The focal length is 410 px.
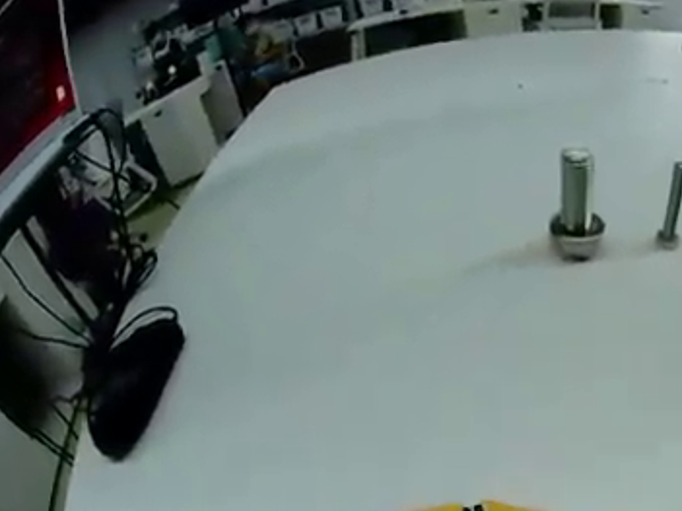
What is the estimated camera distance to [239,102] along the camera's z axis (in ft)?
12.836

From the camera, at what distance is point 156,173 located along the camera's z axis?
359.9 cm

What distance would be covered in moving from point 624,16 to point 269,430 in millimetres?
3430

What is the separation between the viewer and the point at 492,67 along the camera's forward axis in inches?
25.86

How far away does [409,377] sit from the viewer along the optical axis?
0.655ft

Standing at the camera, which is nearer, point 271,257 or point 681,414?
point 681,414

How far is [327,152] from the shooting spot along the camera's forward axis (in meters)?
0.495

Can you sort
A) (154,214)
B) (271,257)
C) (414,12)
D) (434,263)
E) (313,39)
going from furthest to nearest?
(313,39) → (154,214) → (414,12) → (271,257) → (434,263)

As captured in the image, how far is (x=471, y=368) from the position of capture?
19.0 cm

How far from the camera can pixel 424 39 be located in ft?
12.612

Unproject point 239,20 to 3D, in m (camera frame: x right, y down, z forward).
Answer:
(-1.557, -3.107, 4.744)

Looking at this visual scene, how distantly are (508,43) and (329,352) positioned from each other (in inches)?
35.73

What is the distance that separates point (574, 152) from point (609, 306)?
0.296 ft

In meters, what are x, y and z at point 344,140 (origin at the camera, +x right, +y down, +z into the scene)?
(-0.001, -0.145, 0.513)

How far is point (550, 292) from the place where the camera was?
0.210 meters

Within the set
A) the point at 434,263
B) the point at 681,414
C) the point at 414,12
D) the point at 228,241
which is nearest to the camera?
the point at 681,414

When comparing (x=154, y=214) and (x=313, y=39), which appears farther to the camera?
(x=313, y=39)

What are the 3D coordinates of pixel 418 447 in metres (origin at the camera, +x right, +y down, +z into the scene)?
(0.032, 0.086, 0.167)

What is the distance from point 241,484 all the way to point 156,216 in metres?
3.375

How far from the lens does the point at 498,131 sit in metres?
0.405

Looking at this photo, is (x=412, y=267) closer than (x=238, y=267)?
Yes

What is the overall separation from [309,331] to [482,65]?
64.4 cm

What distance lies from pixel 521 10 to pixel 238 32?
279.3cm
